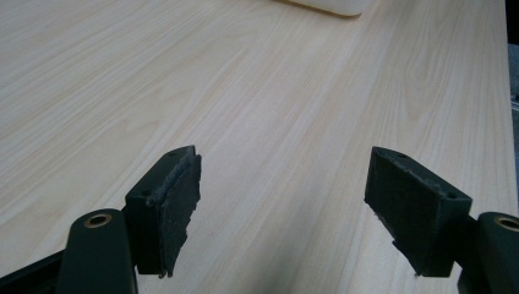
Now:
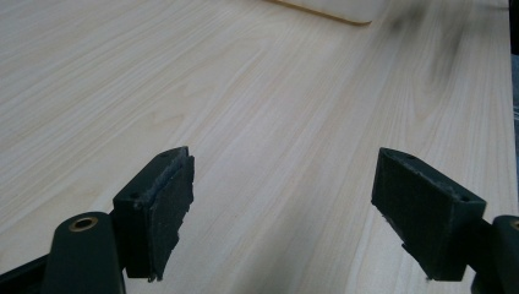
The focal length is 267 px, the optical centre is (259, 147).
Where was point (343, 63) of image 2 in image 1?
[331, 59]
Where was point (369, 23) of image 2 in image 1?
[358, 16]
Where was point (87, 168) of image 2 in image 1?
[51, 184]
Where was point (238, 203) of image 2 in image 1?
[215, 220]
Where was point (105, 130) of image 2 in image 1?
[73, 141]
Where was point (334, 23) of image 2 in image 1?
[322, 17]
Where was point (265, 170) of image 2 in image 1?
[245, 181]
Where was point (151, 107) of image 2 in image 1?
[123, 113]
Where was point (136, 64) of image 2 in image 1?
[109, 66]
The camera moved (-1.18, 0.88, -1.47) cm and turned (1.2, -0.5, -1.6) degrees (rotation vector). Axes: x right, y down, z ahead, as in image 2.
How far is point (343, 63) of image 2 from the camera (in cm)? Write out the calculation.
In image 1: (331, 59)
Lens distortion: small
Corrected for the turn = (331, 59) rotated by (-1.2, 0.5, 1.6) degrees = (335, 67)
Shift in x = 335 - 343 = -8 px, too small to triangulate
Depth ≈ 26.2 cm
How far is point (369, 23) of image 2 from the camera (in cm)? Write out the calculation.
In image 1: (358, 16)
Lens distortion: small
Corrected for the turn = (358, 16) rotated by (-1.2, 0.5, 1.6) degrees = (363, 25)
Shift in x = 363 - 369 = -6 px, too small to triangulate
Depth ≈ 31.1 cm
